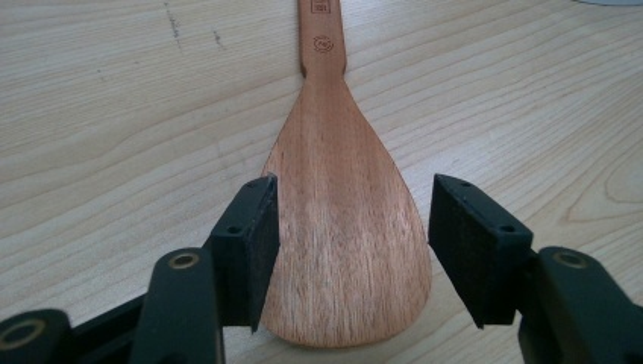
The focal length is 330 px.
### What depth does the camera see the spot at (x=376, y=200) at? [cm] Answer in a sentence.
In camera coordinates, the spot at (x=376, y=200) has a depth of 14.4 cm.

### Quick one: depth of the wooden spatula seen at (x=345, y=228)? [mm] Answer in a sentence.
The distance between the lens and the wooden spatula seen at (x=345, y=228) is 138 mm.

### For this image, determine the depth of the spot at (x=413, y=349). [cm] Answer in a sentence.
The camera sees the spot at (x=413, y=349) at a depth of 12.8 cm.

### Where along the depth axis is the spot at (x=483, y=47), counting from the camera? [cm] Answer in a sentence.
From where the picture was taken, the spot at (x=483, y=47) is about 19.8 cm away.

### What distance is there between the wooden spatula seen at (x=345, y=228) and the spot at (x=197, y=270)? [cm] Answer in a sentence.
The segment joining the wooden spatula seen at (x=345, y=228) and the spot at (x=197, y=270) has a length of 8.2 cm.

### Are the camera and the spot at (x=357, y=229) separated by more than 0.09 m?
Yes.

